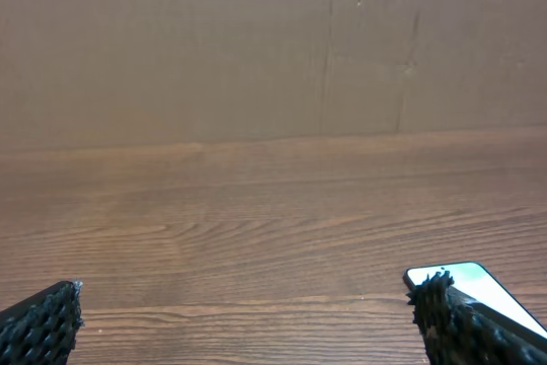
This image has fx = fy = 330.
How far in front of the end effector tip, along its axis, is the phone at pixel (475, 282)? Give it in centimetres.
15.4cm.
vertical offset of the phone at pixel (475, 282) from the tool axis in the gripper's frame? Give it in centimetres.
Down 13.6cm.
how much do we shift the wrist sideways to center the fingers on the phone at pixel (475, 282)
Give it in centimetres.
Right 21.3cm.
